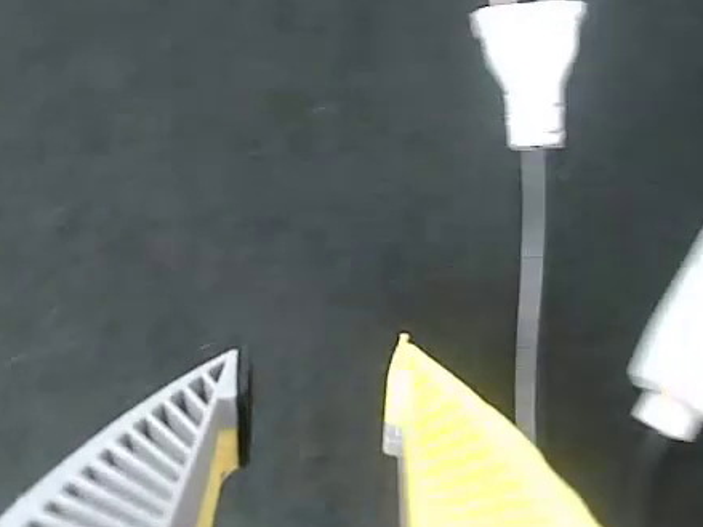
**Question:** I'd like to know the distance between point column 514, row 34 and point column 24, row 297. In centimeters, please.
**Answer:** 15.3 cm.

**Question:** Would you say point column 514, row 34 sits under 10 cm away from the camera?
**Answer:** No.

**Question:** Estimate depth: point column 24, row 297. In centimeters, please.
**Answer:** 19.7 cm.

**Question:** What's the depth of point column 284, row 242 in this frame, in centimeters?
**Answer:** 20.0 cm.

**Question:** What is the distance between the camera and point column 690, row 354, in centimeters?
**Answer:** 16.9 cm.

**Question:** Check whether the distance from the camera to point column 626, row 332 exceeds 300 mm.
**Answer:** No.

